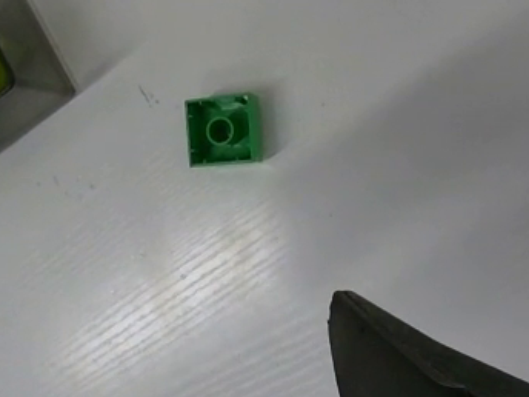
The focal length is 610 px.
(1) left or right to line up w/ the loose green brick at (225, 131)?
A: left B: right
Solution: B
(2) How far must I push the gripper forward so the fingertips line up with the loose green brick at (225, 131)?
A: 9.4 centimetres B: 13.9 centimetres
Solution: B
